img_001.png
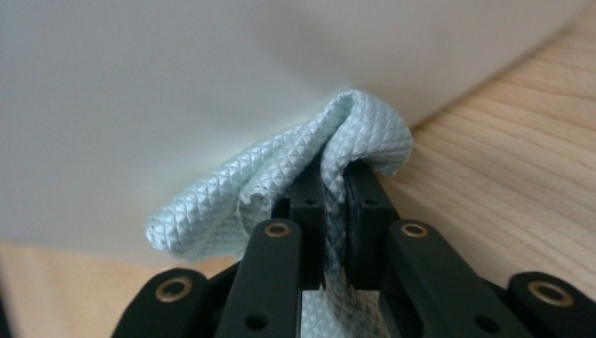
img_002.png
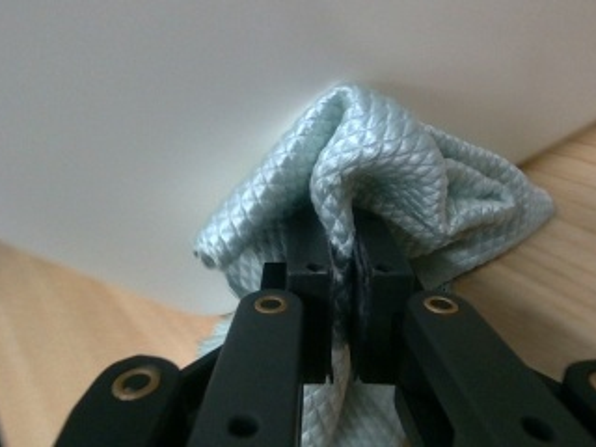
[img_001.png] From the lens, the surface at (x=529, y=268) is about 10.3 cm away.
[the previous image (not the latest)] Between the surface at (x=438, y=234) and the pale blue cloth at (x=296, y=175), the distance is 4.1 cm.
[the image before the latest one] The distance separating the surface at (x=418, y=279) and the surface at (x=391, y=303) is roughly 1.8 cm.
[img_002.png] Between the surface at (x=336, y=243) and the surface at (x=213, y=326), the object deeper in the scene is the surface at (x=213, y=326).
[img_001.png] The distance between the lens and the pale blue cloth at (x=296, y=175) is 9.2 cm.
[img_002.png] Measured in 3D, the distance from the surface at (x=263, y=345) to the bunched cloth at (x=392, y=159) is 4.8 cm.
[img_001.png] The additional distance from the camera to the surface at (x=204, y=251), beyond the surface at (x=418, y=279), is 4.5 cm.
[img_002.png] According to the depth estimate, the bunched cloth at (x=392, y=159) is 8.7 cm from the camera.
